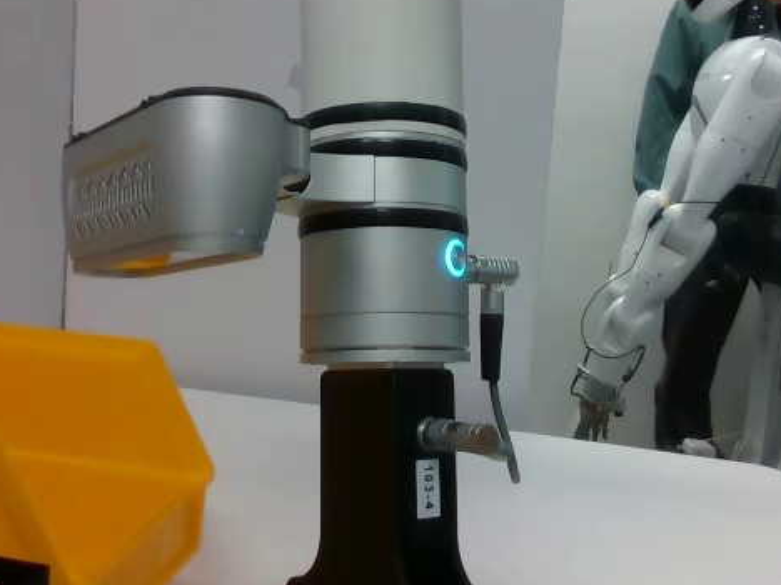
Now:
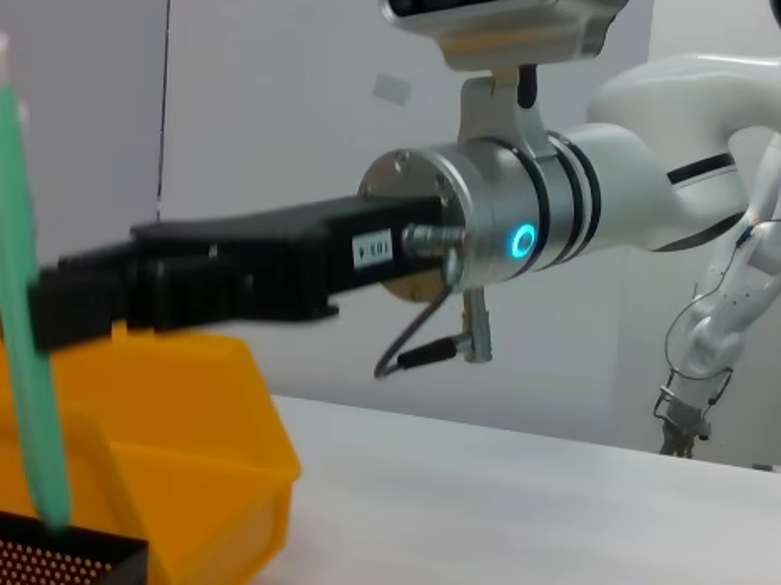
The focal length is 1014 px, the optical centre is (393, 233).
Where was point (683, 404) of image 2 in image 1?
[598, 381]
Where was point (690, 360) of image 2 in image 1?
[604, 339]
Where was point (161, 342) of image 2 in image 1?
[71, 346]
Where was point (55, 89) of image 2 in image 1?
out of view
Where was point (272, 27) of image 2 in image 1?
[184, 17]
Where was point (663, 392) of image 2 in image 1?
[579, 370]
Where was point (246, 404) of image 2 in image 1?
[157, 408]
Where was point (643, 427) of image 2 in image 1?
[561, 404]
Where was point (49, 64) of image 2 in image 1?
out of view
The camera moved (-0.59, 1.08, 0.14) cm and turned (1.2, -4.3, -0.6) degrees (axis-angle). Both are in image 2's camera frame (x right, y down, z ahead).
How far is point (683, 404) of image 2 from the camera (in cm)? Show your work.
Same point in image 1: (598, 381)
Lens distortion: small
With the camera's turn undone = (598, 381) rotated by (-1.2, 4.3, 0.6) degrees = (678, 408)
Shift in x = 678 − 683 = -5 px, too small to triangulate
Depth ≈ 193.2 cm
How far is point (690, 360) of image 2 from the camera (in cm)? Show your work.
Same point in image 1: (604, 339)
Lens distortion: small
With the camera's turn undone = (604, 339) rotated by (-1.2, 4.3, 0.6) degrees = (684, 365)
Shift in x = 684 − 690 = -6 px, too small to triangulate
Depth ≈ 190.0 cm
